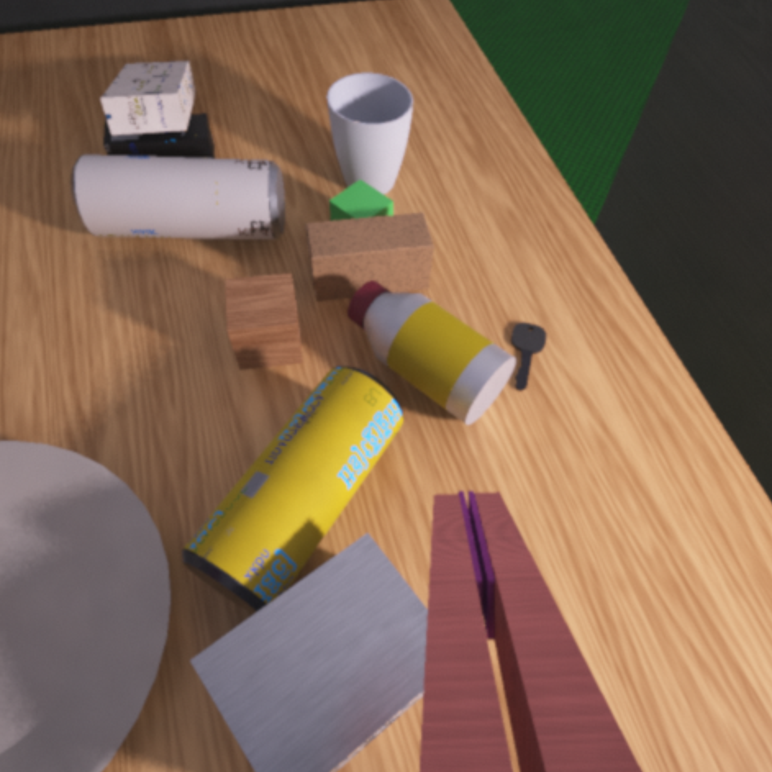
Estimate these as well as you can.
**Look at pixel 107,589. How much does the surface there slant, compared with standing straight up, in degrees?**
68°.

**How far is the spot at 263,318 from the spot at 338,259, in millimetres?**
67 mm.

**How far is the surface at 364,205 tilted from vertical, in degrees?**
90°.

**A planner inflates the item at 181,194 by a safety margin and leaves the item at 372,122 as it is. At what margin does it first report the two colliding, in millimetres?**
46 mm.

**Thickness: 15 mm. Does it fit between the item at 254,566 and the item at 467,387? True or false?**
True.

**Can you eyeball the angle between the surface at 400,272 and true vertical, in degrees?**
0°.

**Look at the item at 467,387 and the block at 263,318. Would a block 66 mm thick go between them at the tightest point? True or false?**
False.

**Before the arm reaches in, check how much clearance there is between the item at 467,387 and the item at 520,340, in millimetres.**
13 mm.

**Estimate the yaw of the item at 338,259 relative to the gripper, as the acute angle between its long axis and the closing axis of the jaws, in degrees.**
10°.

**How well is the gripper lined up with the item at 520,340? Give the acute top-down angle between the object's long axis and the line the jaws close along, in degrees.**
75°.

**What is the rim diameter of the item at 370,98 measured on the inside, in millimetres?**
58 mm.

